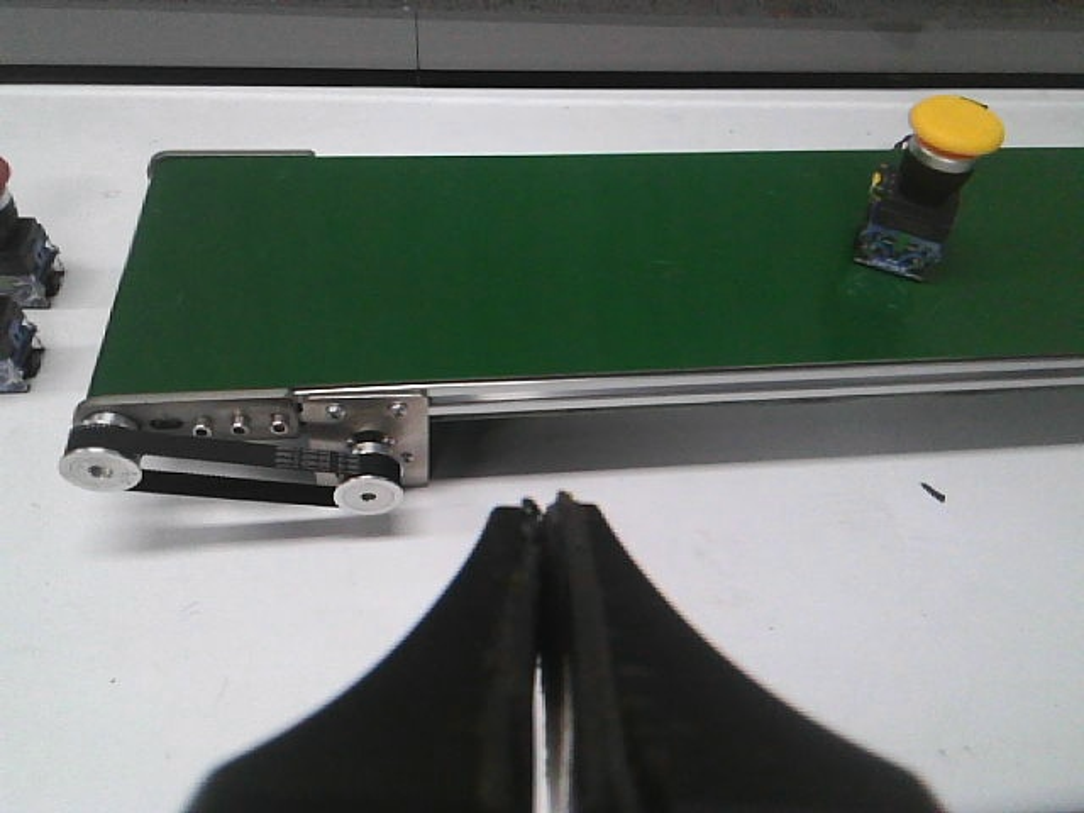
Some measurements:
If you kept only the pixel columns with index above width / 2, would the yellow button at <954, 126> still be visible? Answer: yes
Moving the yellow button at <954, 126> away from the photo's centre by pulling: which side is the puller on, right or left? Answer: right
